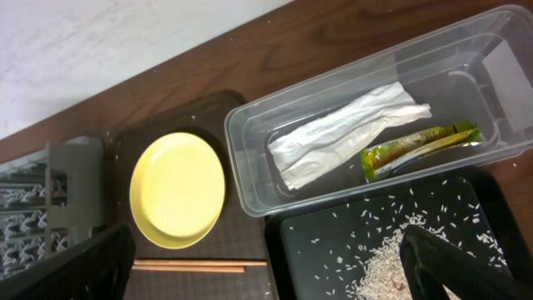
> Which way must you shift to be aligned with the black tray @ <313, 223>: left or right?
Right.
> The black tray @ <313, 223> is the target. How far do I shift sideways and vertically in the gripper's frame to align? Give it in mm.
67 millimeters to the right, 179 millimeters down.
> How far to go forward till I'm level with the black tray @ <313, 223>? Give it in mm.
226 millimeters.
